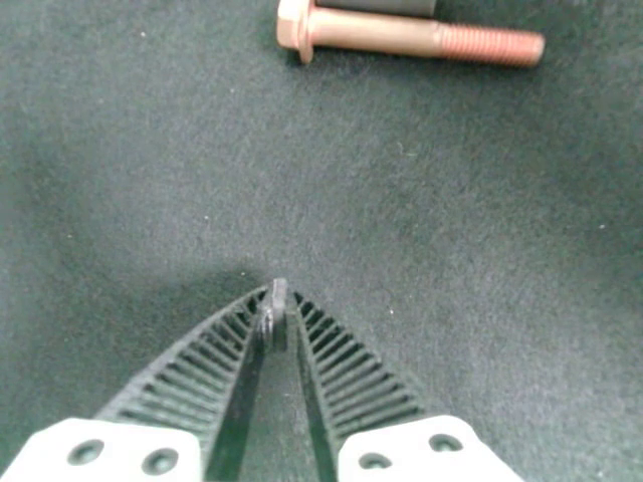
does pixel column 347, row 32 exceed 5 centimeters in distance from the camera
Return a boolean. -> True
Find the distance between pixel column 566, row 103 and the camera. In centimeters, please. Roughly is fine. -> Pixel column 566, row 103 sits about 13 centimeters away.
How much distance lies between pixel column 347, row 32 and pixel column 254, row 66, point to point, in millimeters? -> Best guess: 32 millimeters.
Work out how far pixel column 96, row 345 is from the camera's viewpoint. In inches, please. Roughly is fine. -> 6 inches from the camera.
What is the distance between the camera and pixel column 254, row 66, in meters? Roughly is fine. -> That's 0.14 meters.
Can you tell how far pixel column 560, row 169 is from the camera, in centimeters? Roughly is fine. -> 13 centimeters or so.
